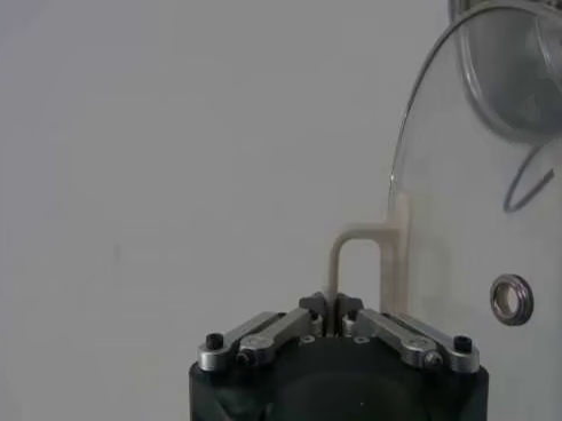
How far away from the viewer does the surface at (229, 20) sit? approximately 0.479 metres
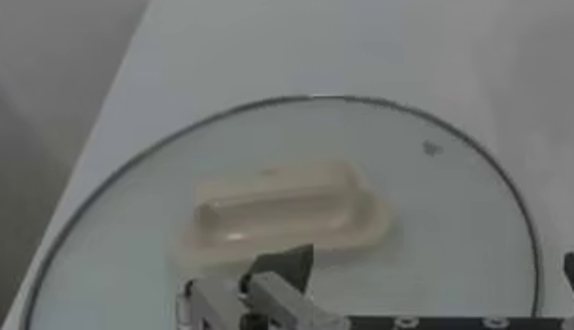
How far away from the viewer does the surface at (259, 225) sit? approximately 0.333 metres
